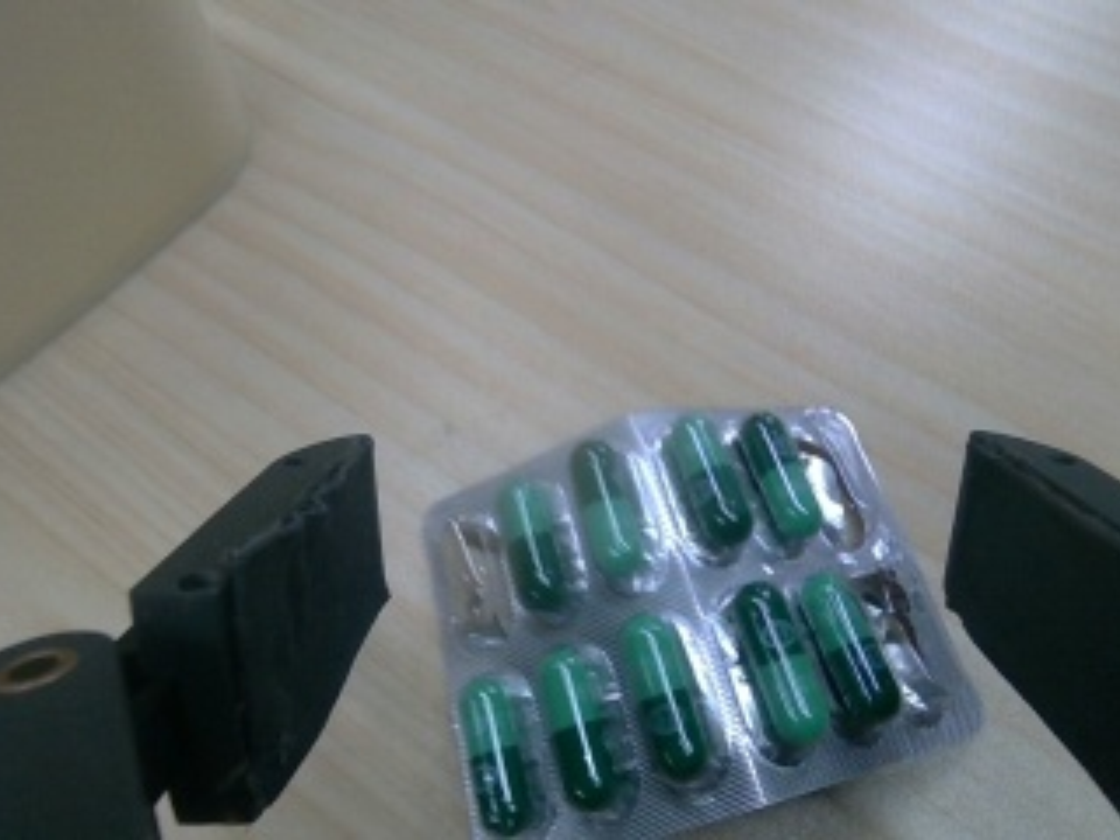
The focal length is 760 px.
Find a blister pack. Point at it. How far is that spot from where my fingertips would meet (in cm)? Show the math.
Where the fingertips would meet: at (654, 464), depth ≈ 11.2 cm
Blister pack: at (701, 656), depth ≈ 10.1 cm
Ahead = object depth - fingertip depth = 10.1 - 11.2 = -1.1 cm
Right of the fingertips ≈ 0.5 cm
Down from the fingertips ≈ 2.5 cm
Straight-line distance = √(ahead² + right² + down²) = √((-1.1)² + 0.5² + 2.5²) = 2.8 cm
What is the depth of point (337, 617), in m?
0.08
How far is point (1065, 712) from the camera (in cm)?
7.4
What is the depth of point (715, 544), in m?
0.11
